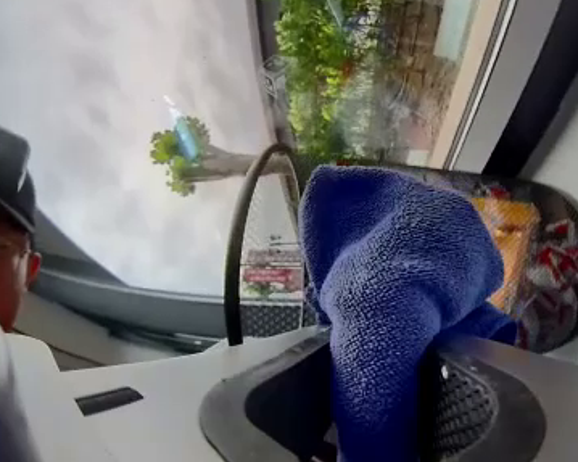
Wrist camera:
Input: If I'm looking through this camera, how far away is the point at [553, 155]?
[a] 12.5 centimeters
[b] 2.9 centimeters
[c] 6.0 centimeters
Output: [a]
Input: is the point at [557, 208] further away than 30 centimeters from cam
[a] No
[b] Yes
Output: [a]
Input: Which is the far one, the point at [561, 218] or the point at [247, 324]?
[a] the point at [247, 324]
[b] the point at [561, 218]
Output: [a]
